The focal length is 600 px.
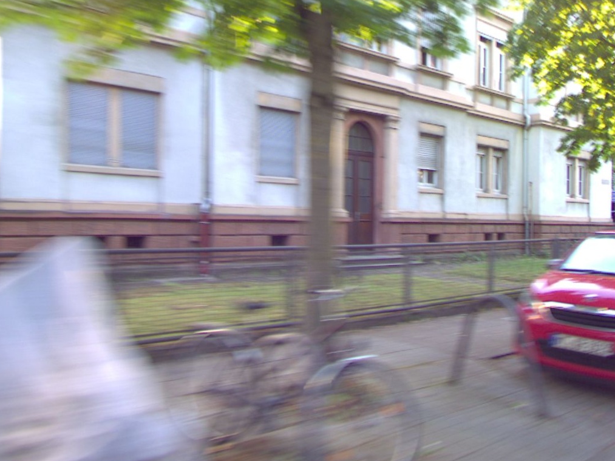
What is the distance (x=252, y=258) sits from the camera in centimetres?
678

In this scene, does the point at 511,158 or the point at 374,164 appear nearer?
the point at 374,164

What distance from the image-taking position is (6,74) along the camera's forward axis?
10418 millimetres

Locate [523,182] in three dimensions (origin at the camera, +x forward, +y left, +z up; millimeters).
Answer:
(21988, -7818, 1698)

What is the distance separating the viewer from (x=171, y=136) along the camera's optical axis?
41.3 ft

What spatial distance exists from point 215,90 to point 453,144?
8594 mm

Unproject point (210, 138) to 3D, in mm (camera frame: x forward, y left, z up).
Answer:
(13116, 2107, 1933)

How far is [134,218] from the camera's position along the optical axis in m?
12.0

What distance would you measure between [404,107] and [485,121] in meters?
4.61

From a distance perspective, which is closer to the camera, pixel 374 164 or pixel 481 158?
pixel 374 164

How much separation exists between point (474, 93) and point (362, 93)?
5.89 meters

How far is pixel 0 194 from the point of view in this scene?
10.4 meters

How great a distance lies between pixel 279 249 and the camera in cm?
1408

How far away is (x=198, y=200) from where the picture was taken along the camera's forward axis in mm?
13077

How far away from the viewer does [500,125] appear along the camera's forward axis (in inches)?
825

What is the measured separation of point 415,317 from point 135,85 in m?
7.34

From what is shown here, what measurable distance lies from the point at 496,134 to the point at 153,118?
12874mm

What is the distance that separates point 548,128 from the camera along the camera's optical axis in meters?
21.9

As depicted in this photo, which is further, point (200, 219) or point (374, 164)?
point (374, 164)

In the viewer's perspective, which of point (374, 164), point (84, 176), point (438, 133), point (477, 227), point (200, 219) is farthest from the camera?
point (477, 227)

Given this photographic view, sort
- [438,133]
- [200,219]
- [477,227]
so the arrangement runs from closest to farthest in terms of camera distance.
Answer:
[200,219] → [438,133] → [477,227]

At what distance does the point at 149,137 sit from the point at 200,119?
124cm

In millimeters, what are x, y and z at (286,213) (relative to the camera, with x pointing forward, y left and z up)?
(14139, 482, 380)
